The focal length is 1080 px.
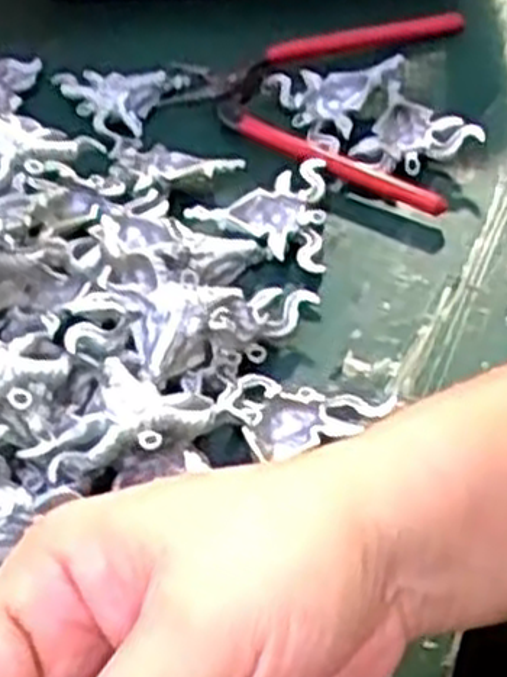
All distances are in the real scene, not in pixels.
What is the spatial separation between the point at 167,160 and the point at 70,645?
0.27 m

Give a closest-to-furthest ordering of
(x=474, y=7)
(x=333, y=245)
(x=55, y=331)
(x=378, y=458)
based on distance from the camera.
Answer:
1. (x=378, y=458)
2. (x=55, y=331)
3. (x=333, y=245)
4. (x=474, y=7)

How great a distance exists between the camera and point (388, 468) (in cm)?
24.5

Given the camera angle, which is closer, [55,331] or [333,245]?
[55,331]

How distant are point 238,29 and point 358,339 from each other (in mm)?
234

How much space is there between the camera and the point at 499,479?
25.5 centimetres

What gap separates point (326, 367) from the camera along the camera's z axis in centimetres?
39.0

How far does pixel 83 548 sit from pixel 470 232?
0.25 m

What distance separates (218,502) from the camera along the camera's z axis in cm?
23.1

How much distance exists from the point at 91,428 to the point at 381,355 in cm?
11.5

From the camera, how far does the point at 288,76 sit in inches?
18.95

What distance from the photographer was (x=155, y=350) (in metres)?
0.35

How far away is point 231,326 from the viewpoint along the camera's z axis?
1.220 feet

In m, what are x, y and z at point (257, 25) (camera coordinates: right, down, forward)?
(0.002, -0.160, 0.561)

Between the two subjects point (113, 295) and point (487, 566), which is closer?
point (487, 566)

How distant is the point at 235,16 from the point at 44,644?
0.41m

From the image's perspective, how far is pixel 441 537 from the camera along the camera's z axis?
245mm

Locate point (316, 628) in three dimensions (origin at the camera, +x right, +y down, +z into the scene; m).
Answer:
(0.013, 0.058, 0.216)

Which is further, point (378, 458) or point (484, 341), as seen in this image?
point (484, 341)

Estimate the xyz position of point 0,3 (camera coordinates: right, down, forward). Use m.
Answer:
(-0.123, -0.164, 0.551)

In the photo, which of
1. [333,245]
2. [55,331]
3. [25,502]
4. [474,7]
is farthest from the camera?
[474,7]

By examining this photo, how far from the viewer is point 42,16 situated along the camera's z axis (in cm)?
55.3
